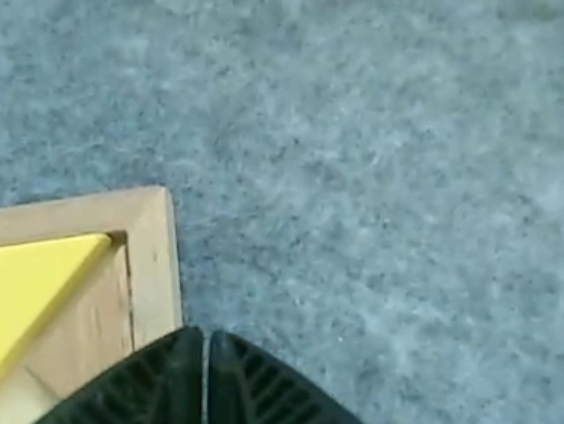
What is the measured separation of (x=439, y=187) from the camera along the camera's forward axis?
156 mm

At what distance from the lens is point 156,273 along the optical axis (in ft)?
0.49

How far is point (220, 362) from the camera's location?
115 millimetres

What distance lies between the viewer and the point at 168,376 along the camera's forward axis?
0.11 m

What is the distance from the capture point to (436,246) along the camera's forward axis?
153 mm

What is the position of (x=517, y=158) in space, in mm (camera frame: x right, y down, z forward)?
(53, -12, 156)

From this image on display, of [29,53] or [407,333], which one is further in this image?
[29,53]

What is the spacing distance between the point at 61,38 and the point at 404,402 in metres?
0.12

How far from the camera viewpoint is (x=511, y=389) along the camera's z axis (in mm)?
145

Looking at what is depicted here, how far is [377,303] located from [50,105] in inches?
3.70

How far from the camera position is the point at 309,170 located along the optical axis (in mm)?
160

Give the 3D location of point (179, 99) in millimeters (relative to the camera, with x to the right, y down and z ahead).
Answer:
(-25, -28, 167)

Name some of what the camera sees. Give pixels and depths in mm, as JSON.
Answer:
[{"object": "tray", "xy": [147, 253], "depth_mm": 151}]

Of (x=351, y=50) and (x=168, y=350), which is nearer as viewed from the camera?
(x=168, y=350)

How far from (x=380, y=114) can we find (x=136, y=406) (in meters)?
0.09

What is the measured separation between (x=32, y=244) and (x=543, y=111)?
120mm

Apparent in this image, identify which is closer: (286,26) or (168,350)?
(168,350)

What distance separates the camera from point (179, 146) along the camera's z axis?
0.16 m
